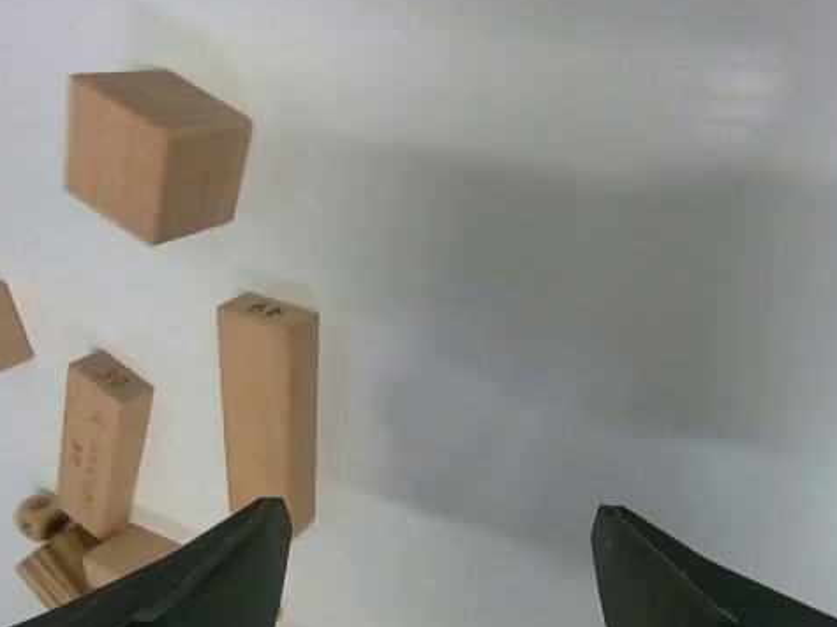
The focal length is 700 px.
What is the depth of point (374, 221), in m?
0.171
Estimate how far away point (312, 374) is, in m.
0.200
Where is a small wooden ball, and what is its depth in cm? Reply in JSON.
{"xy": [41, 520], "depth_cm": 28.9}
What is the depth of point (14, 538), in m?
0.336
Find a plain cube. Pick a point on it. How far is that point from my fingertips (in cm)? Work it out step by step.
Where the fingertips would meet: at (435, 519), depth ≈ 14.9 cm
Plain cube: at (155, 147), depth ≈ 15.7 cm
Ahead = object depth - fingertip depth = 15.7 - 14.9 = 0.8 cm
Right of the fingertips ≈ -6.4 cm
Down from the fingertips ≈ -8.4 cm
Total distance = sqrt(ahead^2 + right^2 + down^2) = sqrt(0.8^2 + (-6.4)^2 + (-8.4)^2) = 10.6 cm
